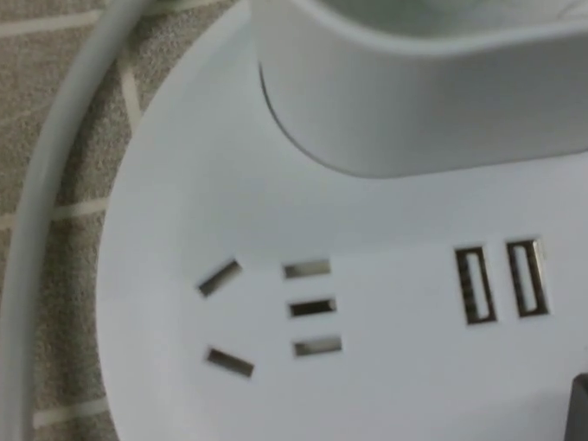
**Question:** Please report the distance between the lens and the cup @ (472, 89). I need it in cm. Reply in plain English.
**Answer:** In camera coordinates, the cup @ (472, 89) has a depth of 9.2 cm.

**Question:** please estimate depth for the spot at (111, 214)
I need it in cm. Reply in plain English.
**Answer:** The camera is separated from the spot at (111, 214) by 13.2 cm.

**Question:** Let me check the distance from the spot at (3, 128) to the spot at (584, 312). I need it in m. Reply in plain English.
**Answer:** Taking depth into account, the spot at (3, 128) and the spot at (584, 312) are 0.117 m apart.

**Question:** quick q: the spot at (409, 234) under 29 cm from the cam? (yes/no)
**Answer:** Yes.

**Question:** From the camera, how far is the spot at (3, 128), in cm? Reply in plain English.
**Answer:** From where the picture was taken, the spot at (3, 128) is about 16.2 cm away.

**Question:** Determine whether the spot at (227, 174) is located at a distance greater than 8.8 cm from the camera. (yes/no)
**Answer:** Yes.

